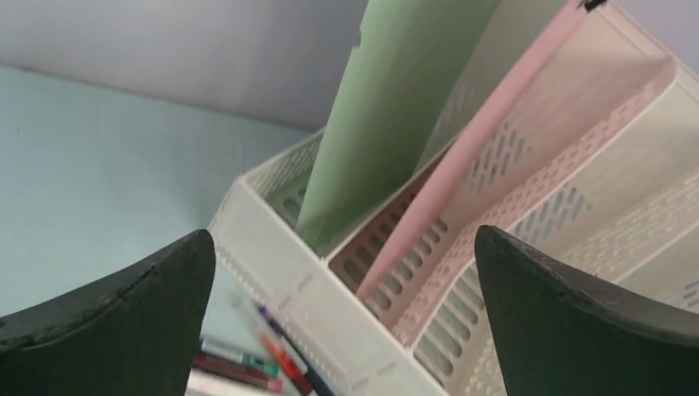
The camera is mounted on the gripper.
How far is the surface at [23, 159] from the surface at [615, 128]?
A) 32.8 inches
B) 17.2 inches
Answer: B
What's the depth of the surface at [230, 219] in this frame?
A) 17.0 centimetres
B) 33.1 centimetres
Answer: B
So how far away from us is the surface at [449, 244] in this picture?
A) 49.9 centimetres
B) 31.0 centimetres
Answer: A
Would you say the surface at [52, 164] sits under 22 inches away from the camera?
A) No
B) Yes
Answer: B
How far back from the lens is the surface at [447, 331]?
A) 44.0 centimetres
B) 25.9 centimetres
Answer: A
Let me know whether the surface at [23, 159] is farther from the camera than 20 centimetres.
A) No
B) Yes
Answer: B
